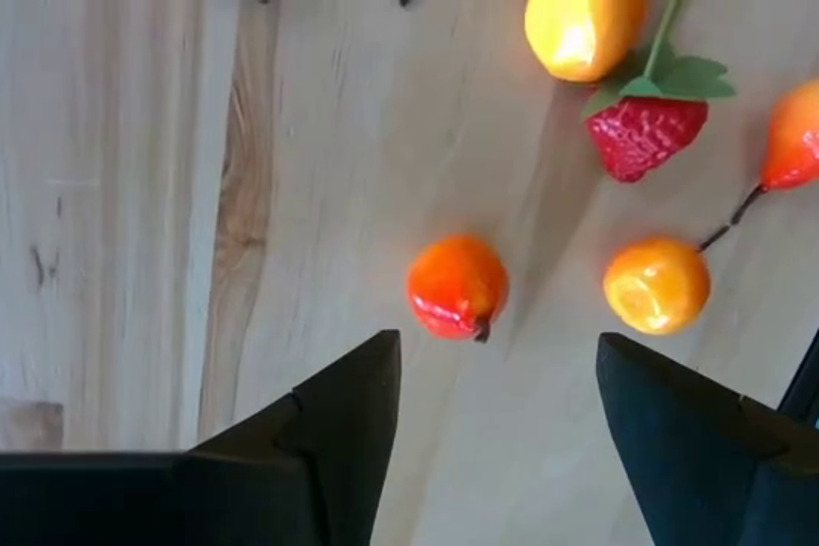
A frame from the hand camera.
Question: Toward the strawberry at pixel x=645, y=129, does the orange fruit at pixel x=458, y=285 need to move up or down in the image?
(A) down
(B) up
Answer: (B)

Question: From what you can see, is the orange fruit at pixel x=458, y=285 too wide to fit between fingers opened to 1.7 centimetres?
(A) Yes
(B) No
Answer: (A)

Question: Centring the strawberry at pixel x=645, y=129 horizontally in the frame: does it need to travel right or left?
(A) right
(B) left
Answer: (B)

